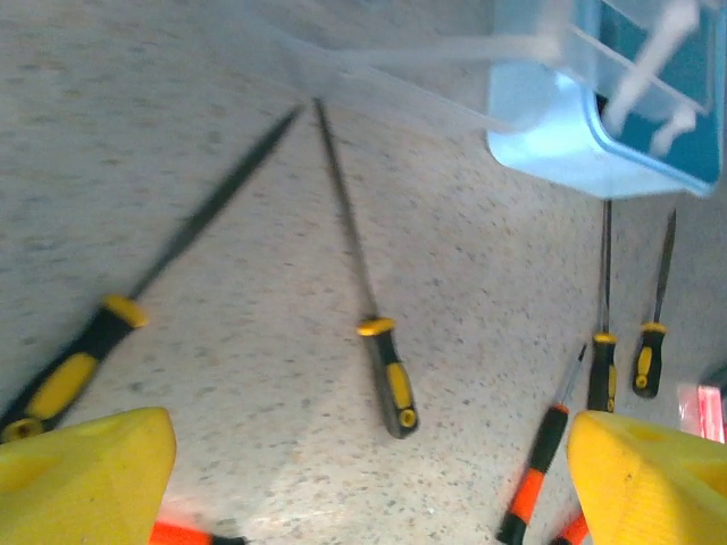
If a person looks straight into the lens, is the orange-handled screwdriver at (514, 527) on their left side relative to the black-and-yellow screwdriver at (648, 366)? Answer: no
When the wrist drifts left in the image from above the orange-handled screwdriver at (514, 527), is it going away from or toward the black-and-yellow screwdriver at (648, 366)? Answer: away from
